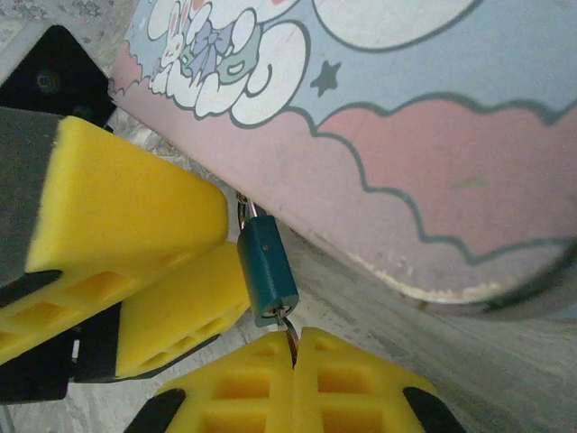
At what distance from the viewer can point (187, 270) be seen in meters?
0.130

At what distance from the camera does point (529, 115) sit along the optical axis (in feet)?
0.120

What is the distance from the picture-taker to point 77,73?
0.466ft

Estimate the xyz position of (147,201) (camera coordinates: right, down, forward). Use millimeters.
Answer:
(-30, -3, 74)

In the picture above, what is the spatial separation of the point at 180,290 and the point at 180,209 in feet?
0.193

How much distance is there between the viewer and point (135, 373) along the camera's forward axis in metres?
0.124

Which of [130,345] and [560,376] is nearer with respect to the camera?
[560,376]

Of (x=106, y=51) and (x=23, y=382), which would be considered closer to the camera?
(x=23, y=382)

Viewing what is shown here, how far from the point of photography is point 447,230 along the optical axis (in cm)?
4.0

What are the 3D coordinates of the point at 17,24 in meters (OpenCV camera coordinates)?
(-0.420, -0.297, 0.540)

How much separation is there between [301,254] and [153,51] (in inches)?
3.64

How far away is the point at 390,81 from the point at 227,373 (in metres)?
0.061

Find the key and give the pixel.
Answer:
[288,323]

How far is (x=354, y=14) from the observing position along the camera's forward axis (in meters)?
0.054

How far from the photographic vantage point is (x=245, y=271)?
100mm

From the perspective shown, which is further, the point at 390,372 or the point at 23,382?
the point at 23,382

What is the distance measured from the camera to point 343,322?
127 millimetres

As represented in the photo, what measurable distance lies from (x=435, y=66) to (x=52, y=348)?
0.141m
